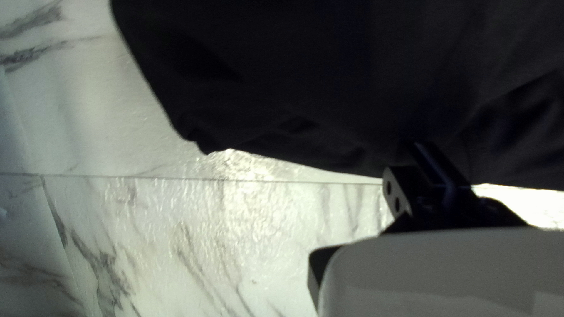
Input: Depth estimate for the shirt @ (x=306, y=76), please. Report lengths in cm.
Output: Approximately 14.1 centimeters
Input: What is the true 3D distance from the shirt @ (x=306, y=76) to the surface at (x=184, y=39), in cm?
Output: Approximately 6.6 centimeters
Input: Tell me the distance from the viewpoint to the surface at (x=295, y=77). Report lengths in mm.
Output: Approximately 142 millimeters
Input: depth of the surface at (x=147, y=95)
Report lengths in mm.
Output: Approximately 240 millimeters
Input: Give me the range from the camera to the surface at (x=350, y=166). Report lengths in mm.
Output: Approximately 215 millimeters
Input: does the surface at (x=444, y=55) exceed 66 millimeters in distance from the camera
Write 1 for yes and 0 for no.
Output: 1
